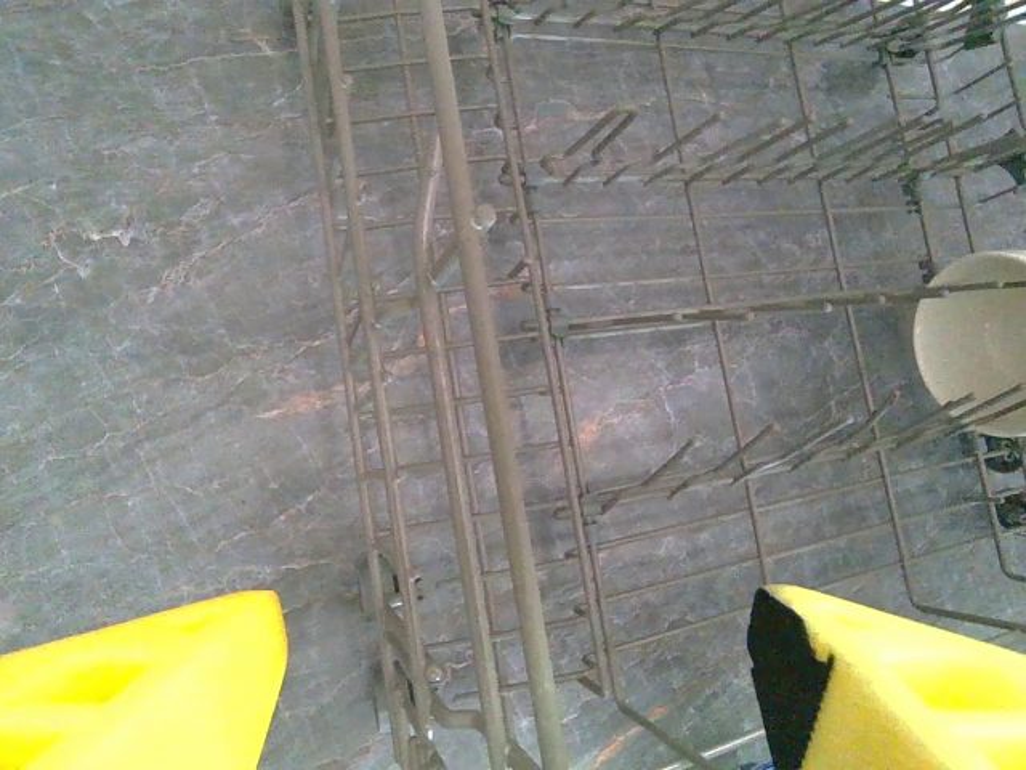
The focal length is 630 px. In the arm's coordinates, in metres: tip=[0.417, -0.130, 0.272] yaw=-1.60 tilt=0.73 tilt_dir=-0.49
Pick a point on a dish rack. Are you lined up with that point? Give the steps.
Dish rack: at (638, 239)
Where the gripper would land if lowered straight down: (341, 542)
Offset right in the picture ≈ 0.186 m
Offset up in the picture ≈ 0.189 m
Picture right, in the arm's axes = (cos(yaw), sin(yaw)) = (cos(-1.60), sin(-1.60)) = (-0.029, -1.000)
Picture up, in the arm's axes = (-sin(yaw), cos(yaw)) = (1.000, -0.029)
Move = offset right × picture right + offset up × picture up = 0.186 × (-0.029, -1.000) + 0.189 × (1.000, -0.029) = (0.184, -0.191) m
Target = tip + move = (0.417, -0.130) + (0.184, -0.191) = (0.601, -0.321) m
Length of the move = √(0.184² + (-0.191)²) = 0.265 m
Lined up (within 0.02 m)? 0.265 ≥ 0.02, so no
